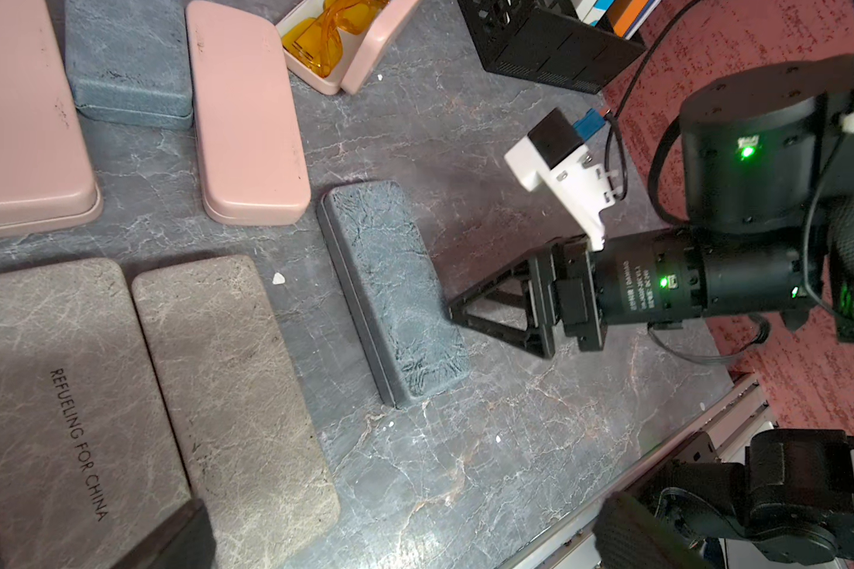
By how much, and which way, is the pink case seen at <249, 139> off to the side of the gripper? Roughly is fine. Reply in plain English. Relative to the jaws, the side-to-side position of the pink case seen at <249, 139> is 0.11 metres left.
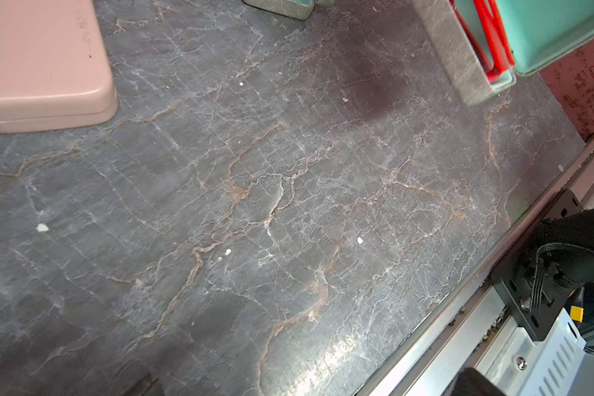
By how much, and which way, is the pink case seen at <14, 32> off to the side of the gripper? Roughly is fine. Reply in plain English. Relative to the jaws, the side-to-side position of the pink case seen at <14, 32> is 0.15 metres left.
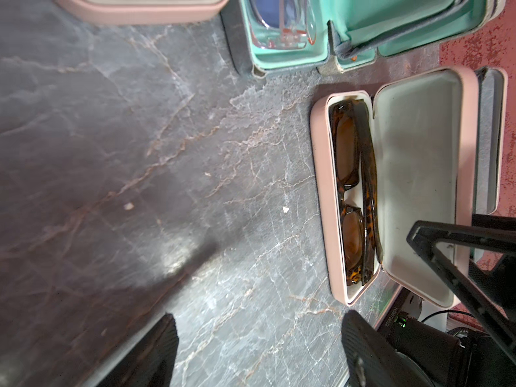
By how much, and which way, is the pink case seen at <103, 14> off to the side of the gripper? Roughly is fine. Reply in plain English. Relative to the jaws, the side-to-side position of the pink case seen at <103, 14> is 0.05 metres left.
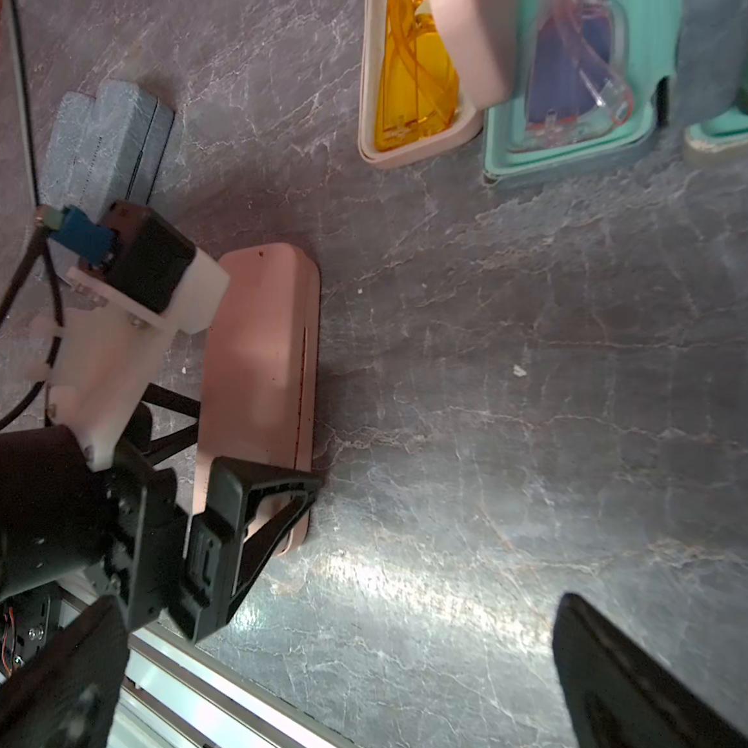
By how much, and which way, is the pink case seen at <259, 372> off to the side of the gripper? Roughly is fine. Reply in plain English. Relative to the jaws, the side-to-side position of the pink case seen at <259, 372> is 0.05 metres left.
